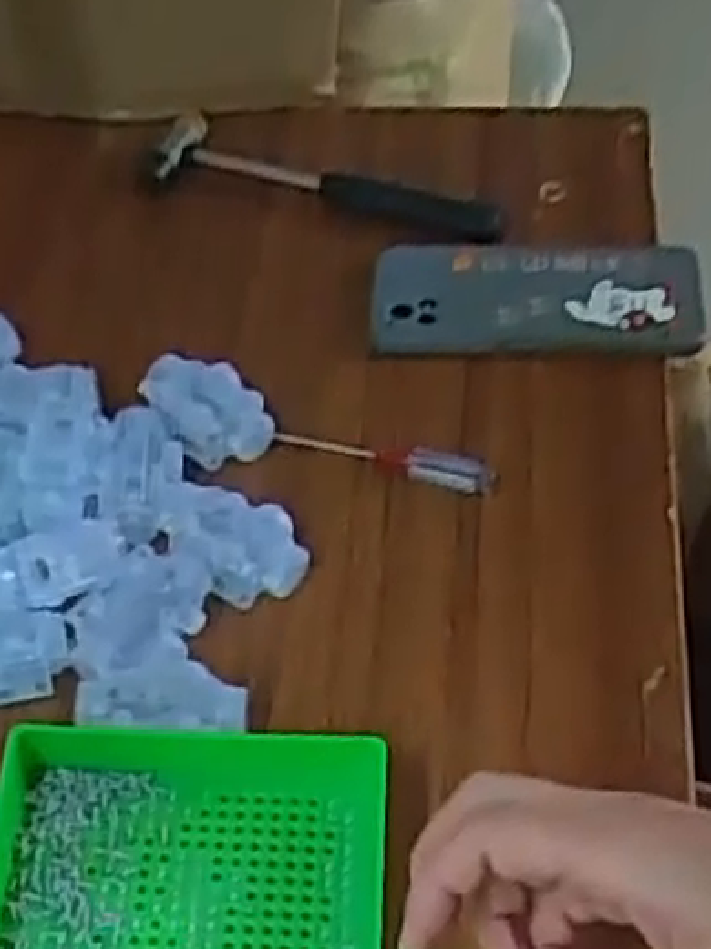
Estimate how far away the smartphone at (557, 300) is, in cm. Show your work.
Edge pixels: (370, 300), (702, 300)
Physical span across the view ≈ 17.0 cm
Span in the image = 702 - 370 = 332 px
Focal length ≈ 1330 px
Depth = focal length · physical span / span in the image = 1330 · 17.0 / 332 = 68.1 cm
